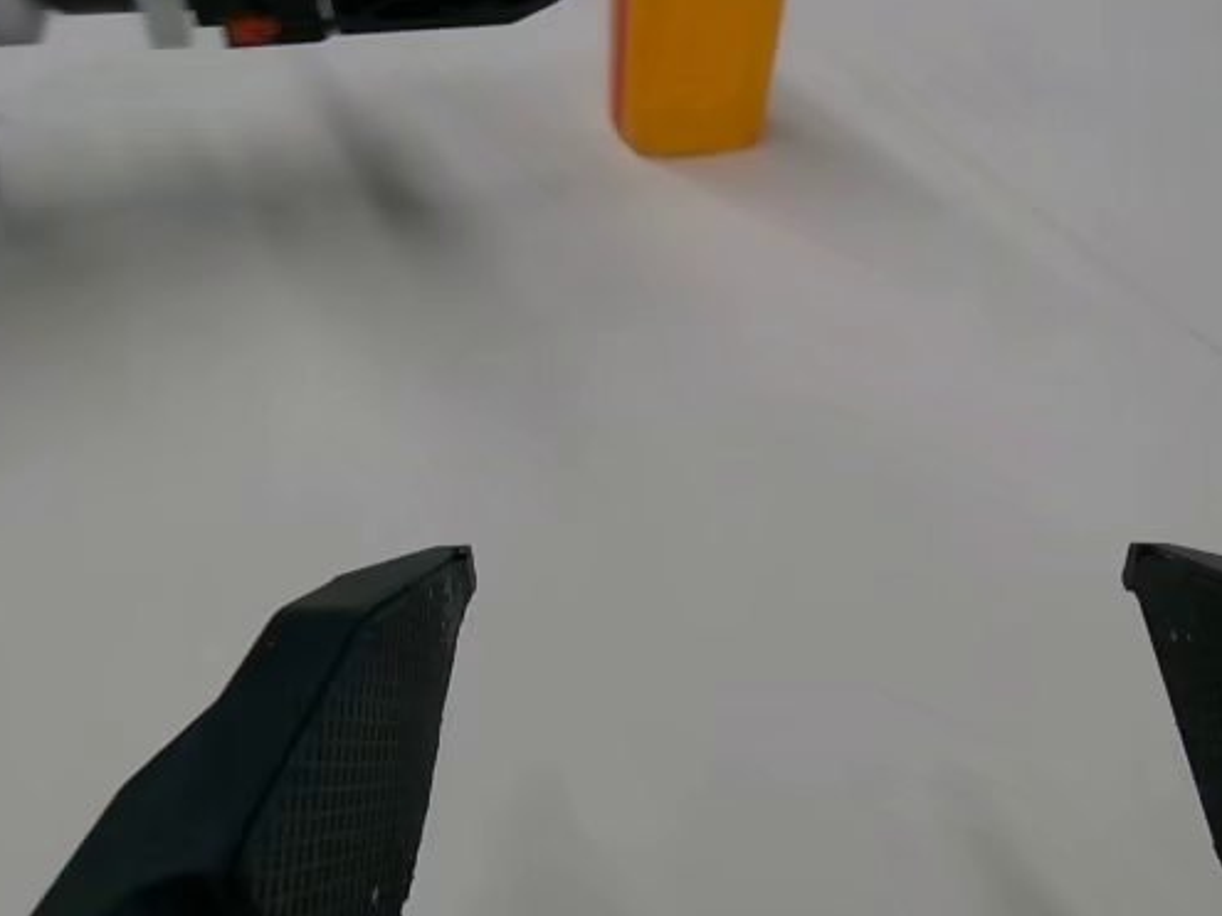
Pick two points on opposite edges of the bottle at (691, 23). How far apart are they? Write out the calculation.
True size ≈ 6.1 cm
Endpoints: (611, 23), (782, 25)
Size in the image = √((782 - 611)² + (25 - 23)²) = 171 px
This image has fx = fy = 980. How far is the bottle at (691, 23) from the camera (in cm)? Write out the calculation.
Distance from the camera = focal length × true size / size in the image = 980 × 6.1 / 171 = 35.0 cm
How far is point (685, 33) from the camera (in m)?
0.34
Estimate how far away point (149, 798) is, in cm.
6.0
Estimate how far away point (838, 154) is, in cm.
39.0
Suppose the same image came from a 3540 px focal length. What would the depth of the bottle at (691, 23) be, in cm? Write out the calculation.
Distance from the camera = focal length × true size / size in the image = 3540 × 6.1 / 171 = 126.3 cm
